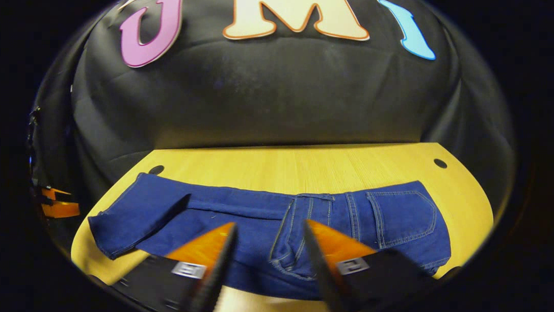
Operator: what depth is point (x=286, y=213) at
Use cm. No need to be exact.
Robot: That's 25 cm.
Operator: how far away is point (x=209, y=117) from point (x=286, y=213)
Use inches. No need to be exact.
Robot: 13 in
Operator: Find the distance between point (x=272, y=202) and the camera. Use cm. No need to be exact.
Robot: Roughly 28 cm.
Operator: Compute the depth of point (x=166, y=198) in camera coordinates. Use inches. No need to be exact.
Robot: Close to 10 in.
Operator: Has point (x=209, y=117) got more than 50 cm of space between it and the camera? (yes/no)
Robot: no
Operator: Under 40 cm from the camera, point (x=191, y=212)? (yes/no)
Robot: yes
